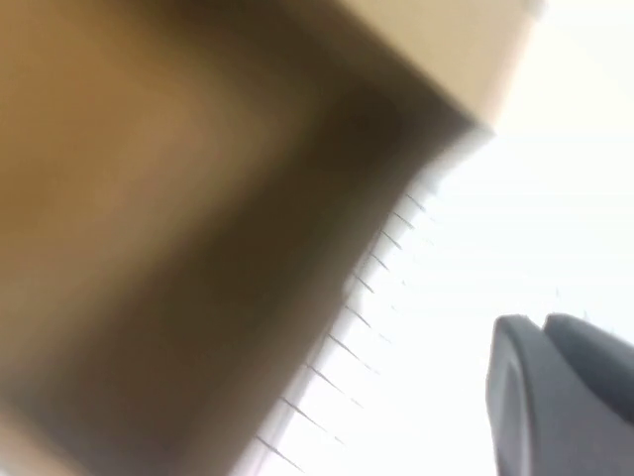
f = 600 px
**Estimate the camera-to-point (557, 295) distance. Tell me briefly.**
Point (557, 295) sits 74.0cm from the camera.

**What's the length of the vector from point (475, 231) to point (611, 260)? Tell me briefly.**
distance from point (475, 231) to point (611, 260) is roughly 15.3cm

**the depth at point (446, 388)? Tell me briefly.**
The estimated depth of point (446, 388) from the camera is 57.1cm.

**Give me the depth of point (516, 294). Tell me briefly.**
Point (516, 294) sits 70.2cm from the camera.

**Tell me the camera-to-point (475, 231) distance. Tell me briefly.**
From where the picture was taken, point (475, 231) is about 72.8cm away.

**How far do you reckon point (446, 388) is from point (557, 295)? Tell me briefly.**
As the crow flies, point (446, 388) to point (557, 295) is 25.4cm.

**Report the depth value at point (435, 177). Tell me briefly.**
From where the picture was taken, point (435, 177) is about 71.0cm away.

